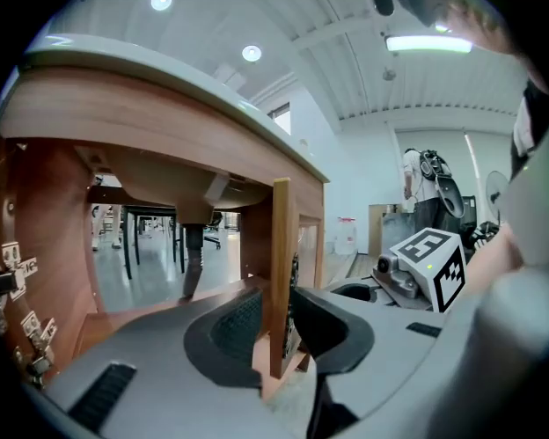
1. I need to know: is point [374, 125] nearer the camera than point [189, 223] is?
nope
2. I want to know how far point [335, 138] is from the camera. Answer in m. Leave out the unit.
2.55
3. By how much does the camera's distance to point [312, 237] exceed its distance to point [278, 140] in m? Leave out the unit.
0.13
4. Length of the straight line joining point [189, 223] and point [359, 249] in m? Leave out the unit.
2.70
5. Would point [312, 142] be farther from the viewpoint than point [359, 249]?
yep
